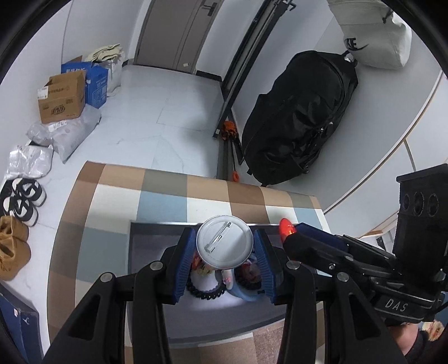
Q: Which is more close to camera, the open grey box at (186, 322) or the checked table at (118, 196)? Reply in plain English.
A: In the comparison between the open grey box at (186, 322) and the checked table at (118, 196), the closer to the camera is the open grey box.
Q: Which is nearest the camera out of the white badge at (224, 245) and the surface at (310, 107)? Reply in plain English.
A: Of the white badge at (224, 245) and the surface at (310, 107), the one in front from the camera's view is the white badge at (224, 245).
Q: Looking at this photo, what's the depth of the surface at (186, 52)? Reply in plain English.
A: By my estimate, the surface at (186, 52) is 1622 mm from the camera.
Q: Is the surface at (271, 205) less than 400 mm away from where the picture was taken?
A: yes
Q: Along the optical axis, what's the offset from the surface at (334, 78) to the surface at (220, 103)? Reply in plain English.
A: The surface at (220, 103) is more remote from the camera than the surface at (334, 78) by 1256 mm.
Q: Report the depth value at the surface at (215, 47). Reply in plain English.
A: The distance between the lens and the surface at (215, 47) is 1612 mm.
